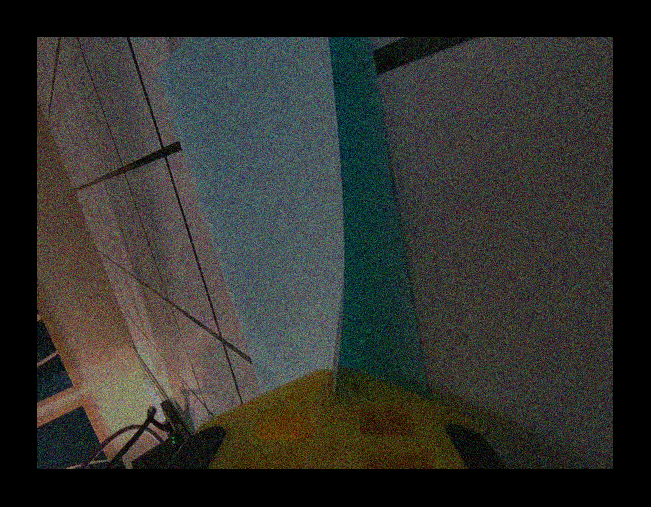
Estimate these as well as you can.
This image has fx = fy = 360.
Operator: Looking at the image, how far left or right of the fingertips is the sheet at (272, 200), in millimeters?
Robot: 17 mm to the left
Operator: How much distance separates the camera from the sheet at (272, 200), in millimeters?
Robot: 102 mm
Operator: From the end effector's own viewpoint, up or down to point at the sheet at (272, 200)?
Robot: up
